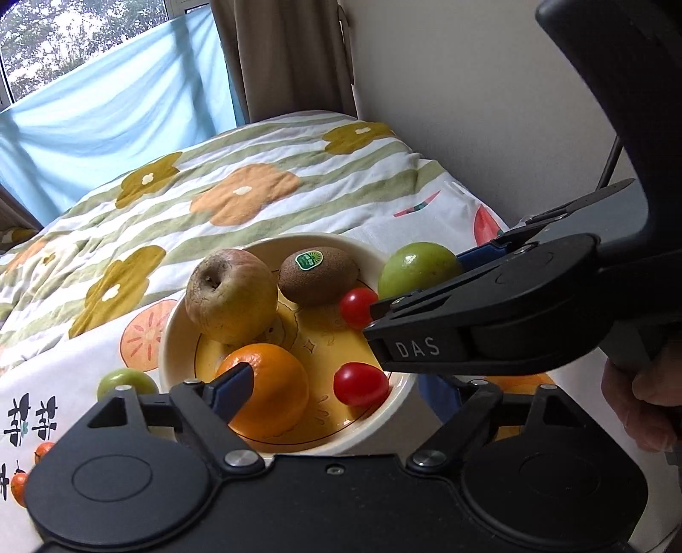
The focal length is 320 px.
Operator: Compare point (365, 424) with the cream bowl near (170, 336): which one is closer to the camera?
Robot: Pretty sure it's point (365, 424).
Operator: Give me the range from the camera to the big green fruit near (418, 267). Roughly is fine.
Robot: Looks like 0.17 m.
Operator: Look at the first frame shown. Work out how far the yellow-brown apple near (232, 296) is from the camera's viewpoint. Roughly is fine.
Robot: Roughly 0.21 m from the viewpoint.
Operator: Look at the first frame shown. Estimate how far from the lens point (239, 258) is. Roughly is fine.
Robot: Close to 0.22 m.
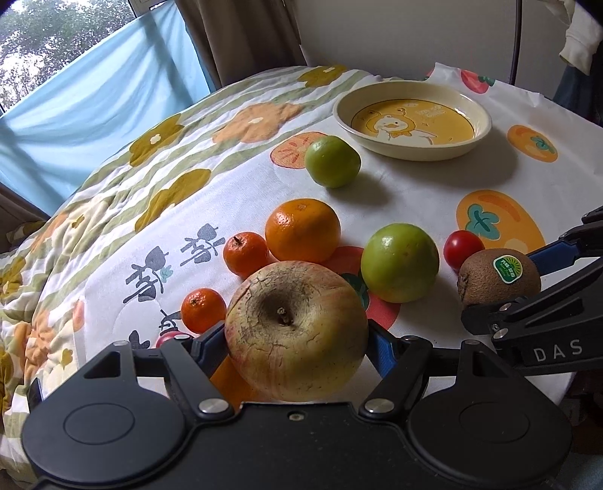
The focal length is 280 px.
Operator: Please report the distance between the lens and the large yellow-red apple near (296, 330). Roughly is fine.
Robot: Looks like 0.11 m.
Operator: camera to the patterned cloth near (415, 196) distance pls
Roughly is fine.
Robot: The patterned cloth near (415, 196) sits about 0.25 m away.
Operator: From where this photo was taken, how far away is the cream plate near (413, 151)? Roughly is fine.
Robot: Depth: 0.24 m.
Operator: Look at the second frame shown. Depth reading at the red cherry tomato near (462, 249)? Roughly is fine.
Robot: I'd estimate 0.18 m.
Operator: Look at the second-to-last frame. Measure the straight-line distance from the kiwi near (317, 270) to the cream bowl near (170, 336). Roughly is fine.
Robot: Around 0.13 m, point to point.
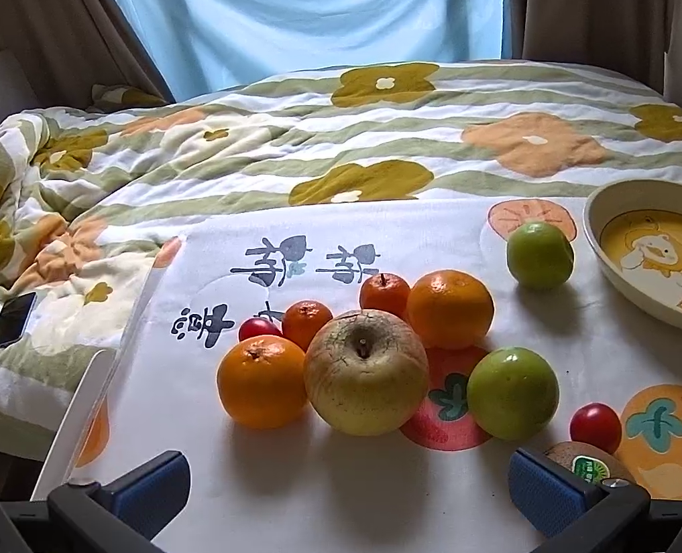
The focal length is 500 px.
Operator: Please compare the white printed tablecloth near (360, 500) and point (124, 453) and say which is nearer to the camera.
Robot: Going with the white printed tablecloth near (360, 500).
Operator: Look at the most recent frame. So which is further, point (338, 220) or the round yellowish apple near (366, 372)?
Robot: Point (338, 220), I'd say.
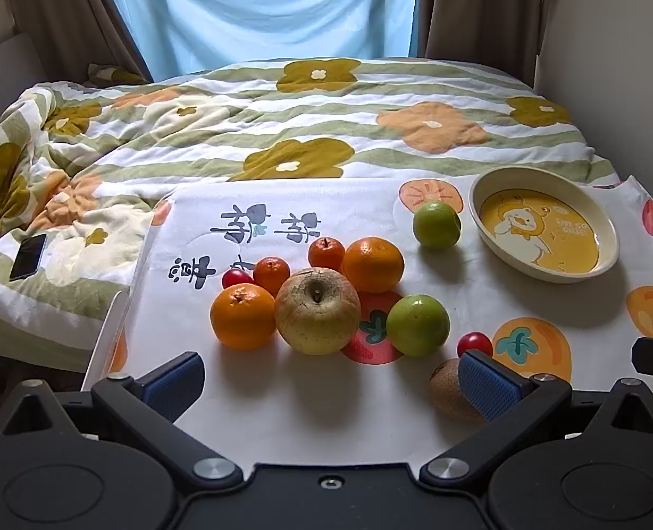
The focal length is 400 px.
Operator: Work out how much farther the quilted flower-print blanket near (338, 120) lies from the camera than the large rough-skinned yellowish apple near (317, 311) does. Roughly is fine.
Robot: The quilted flower-print blanket near (338, 120) is farther by 0.68 m.
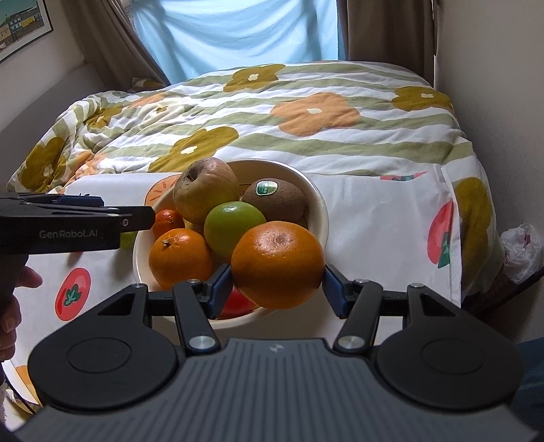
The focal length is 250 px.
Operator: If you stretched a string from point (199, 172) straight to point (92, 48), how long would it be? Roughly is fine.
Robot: Straight line: 1.91 m.
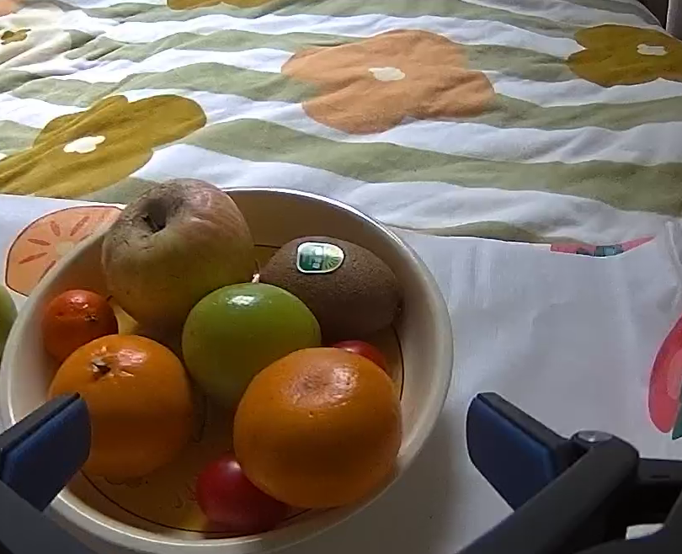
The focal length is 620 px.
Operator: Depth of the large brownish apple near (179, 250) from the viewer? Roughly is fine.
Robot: 0.26 m from the camera.
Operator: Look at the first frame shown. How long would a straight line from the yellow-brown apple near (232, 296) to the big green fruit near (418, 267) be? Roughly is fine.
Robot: Close to 0.12 m.
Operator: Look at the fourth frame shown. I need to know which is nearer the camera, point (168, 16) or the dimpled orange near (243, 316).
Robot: Going with the dimpled orange near (243, 316).
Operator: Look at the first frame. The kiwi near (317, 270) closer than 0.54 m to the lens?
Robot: Yes.
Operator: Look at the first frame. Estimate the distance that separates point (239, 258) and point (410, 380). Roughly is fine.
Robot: Around 0.14 m, point to point.
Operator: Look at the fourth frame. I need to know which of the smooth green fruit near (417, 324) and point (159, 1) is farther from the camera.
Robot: Point (159, 1), I'd say.
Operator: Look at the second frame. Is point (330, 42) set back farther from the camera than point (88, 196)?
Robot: Yes.
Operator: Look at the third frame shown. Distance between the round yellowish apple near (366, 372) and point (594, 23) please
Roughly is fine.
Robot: Estimated: 1.57 m.
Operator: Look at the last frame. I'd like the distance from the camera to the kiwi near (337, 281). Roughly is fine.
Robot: Looks like 0.28 m.
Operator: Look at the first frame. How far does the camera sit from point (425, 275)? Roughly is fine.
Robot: 0.17 m or so.
